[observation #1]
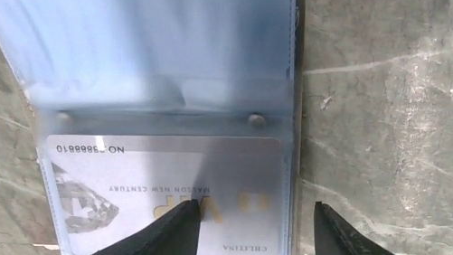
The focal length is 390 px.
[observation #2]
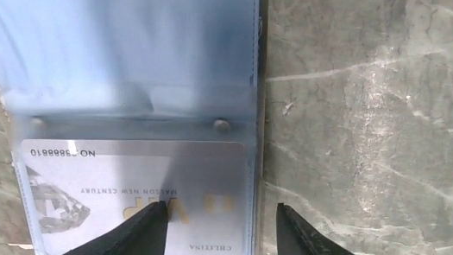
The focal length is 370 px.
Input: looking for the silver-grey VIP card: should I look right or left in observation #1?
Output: left
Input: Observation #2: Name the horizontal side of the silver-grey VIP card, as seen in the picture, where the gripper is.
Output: right
